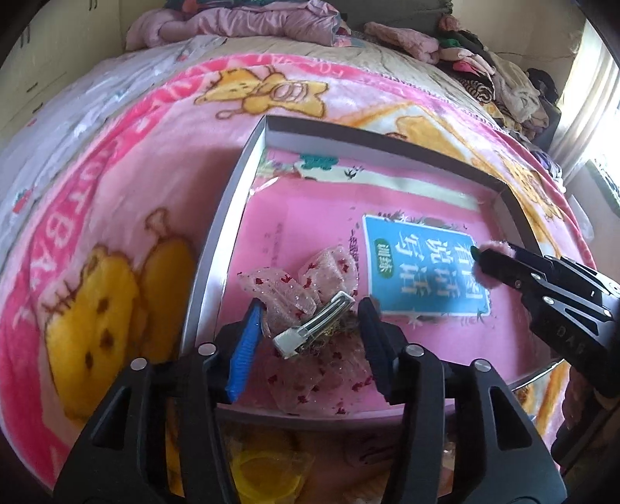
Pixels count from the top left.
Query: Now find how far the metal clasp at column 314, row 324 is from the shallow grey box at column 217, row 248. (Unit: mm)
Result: The distance of the shallow grey box at column 217, row 248 from the metal clasp at column 314, row 324 is about 68 mm.
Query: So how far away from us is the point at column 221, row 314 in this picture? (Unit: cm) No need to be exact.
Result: The depth of the point at column 221, row 314 is 13 cm.
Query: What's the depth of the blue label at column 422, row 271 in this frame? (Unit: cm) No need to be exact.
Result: Relative to the camera, the blue label at column 422, row 271 sits at a depth of 17 cm.
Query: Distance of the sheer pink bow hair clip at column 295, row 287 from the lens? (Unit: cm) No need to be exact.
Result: In this image, the depth of the sheer pink bow hair clip at column 295, row 287 is roughly 12 cm.
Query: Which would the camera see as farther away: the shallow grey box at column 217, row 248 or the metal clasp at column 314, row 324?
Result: In terms of distance to the camera, between the shallow grey box at column 217, row 248 and the metal clasp at column 314, row 324 the larger belongs to the shallow grey box.
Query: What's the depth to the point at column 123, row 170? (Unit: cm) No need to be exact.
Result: From the lens, the point at column 123, row 170 is about 18 cm away.
